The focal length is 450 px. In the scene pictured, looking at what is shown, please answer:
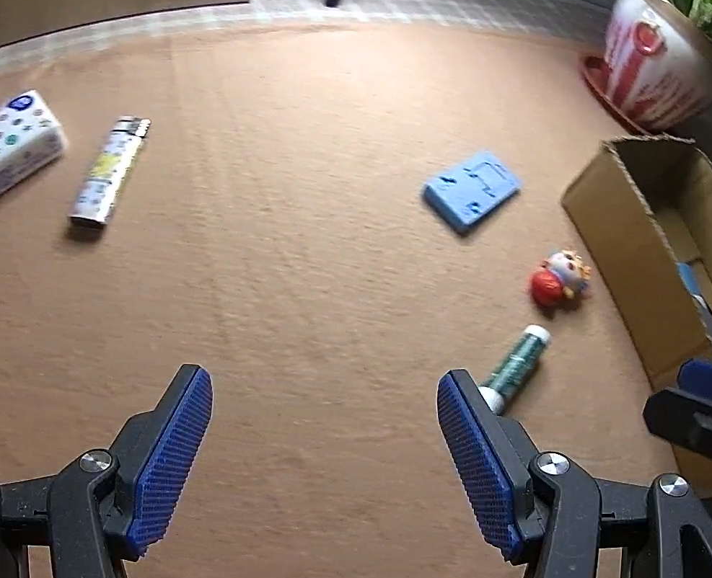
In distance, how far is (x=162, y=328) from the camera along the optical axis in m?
0.20

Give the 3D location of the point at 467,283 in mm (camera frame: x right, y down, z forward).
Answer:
(65, -3, 254)

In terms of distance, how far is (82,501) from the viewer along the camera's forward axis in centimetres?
6.0

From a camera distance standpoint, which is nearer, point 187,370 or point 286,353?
point 187,370

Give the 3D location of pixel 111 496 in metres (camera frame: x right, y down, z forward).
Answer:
(-0.045, 0.040, 0.068)

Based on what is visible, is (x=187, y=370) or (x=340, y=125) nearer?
(x=187, y=370)

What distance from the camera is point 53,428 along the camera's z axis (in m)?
0.16

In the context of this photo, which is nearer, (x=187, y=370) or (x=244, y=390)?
(x=187, y=370)

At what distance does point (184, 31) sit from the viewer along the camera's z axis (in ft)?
1.01

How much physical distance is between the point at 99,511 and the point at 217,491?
0.12 m

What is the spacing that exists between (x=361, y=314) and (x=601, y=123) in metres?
0.36

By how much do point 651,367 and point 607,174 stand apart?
13.4 centimetres

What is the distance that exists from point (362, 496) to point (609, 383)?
0.17 m

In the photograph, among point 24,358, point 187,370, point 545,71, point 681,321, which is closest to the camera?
point 187,370

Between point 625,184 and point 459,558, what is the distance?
240 mm

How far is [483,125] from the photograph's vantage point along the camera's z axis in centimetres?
33.0

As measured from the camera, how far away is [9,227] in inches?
7.69

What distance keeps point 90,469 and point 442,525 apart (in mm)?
170

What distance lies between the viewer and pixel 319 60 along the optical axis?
0.32m

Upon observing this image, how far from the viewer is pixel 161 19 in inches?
12.22

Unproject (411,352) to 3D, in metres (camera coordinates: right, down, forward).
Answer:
(0.029, 0.033, 0.226)

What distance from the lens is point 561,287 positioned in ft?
0.84

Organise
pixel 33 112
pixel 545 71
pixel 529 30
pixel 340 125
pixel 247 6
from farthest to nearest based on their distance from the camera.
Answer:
pixel 529 30 > pixel 545 71 > pixel 247 6 > pixel 340 125 > pixel 33 112
